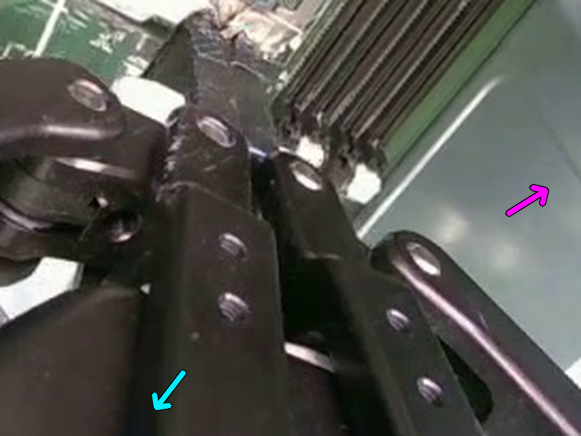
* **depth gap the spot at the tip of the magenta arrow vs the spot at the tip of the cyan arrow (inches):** 6
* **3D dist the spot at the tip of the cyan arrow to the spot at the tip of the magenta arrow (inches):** 7
